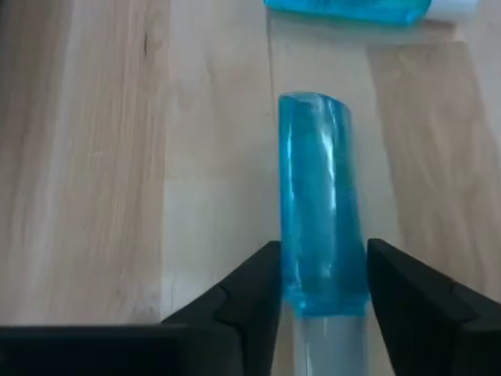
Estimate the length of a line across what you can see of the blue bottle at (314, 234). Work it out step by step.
Real size ≈ 2.3 cm
Edges: (281, 237), (360, 232)
Apparent size = √((360 − 281)² + (237 − 232)²) = 79 px
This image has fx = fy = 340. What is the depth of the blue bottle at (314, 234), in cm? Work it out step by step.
Distance from the camera = focal length × real size / apparent size = 340 × 2.3 / 79 = 9.9 cm
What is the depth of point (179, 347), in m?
0.035
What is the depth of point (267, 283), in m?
0.077
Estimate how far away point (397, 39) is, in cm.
12.9
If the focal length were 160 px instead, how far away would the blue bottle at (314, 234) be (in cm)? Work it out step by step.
Distance from the camera = focal length × real size / apparent size = 160 × 2.3 / 79 = 4.7 cm
